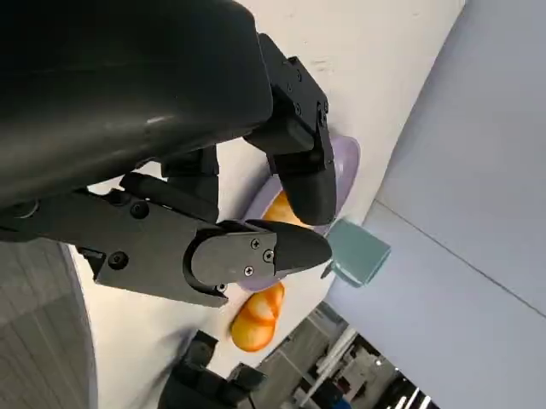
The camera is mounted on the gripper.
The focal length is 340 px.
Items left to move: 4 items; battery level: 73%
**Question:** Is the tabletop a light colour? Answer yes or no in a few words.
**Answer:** Yes, it's whitish.

**Question:** Need depth of the spot at pixel (482, 331) from the camera. Answer in mm.
**Answer:** Roughly 626 millimeters from the viewpoint.

**Question:** Find the depth of the loose bread at (258, 317). Answer in mm.
**Answer:** That's 462 millimeters.

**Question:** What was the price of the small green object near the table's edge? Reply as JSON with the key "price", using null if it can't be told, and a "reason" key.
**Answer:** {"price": null, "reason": "The photo can't show what it cost."}

**Question:** How far from the camera would you say the plate at (348, 162) is? Answer in mm.
**Answer:** It's about 397 millimeters away.

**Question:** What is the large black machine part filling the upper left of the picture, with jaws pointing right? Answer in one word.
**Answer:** Gripper

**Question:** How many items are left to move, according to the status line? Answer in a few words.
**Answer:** 4 items

